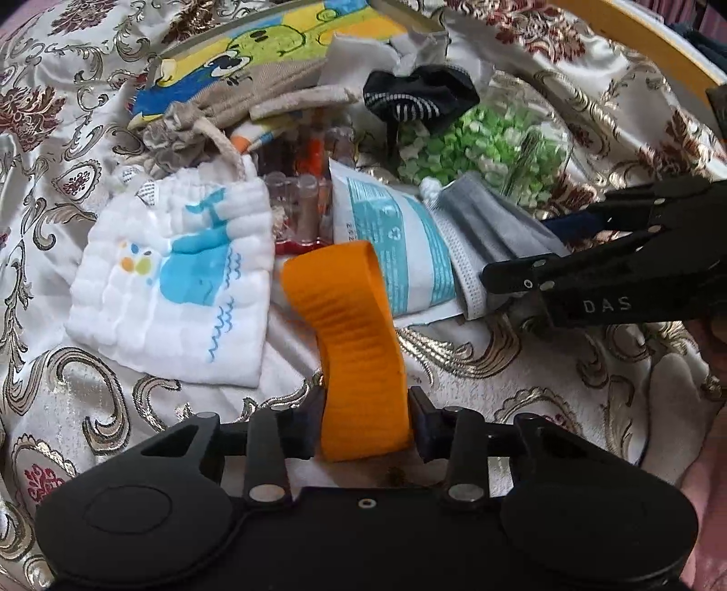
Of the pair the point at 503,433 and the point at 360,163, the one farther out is the point at 360,163.
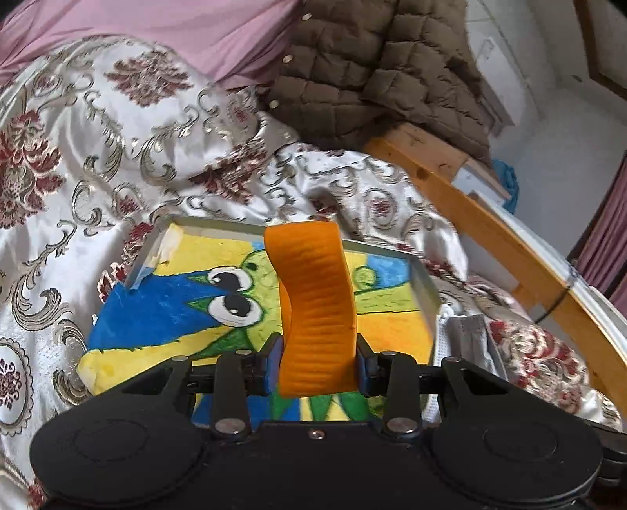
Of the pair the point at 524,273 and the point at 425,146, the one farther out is the point at 425,146.
